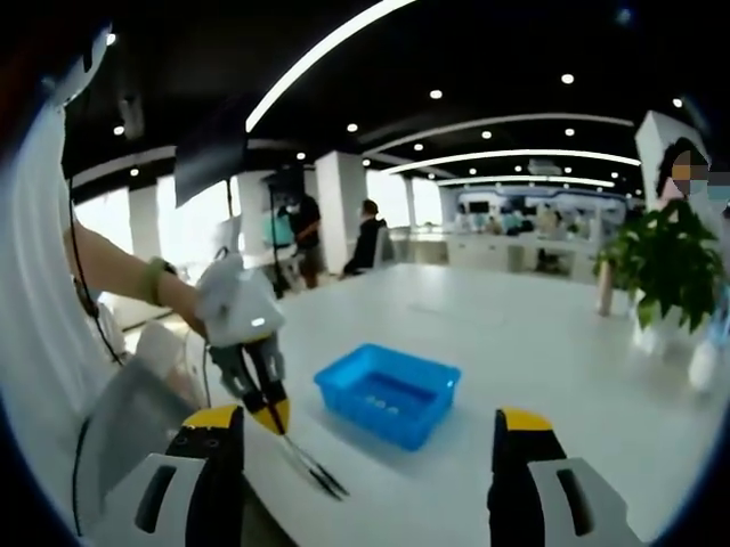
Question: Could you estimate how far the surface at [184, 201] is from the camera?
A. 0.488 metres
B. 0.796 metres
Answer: B

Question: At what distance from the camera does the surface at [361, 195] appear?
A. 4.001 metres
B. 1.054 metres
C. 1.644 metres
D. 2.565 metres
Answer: A

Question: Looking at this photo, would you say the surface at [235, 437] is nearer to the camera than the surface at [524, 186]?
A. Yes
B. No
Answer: A

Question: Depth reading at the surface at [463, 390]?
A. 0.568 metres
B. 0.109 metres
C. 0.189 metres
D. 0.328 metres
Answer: D

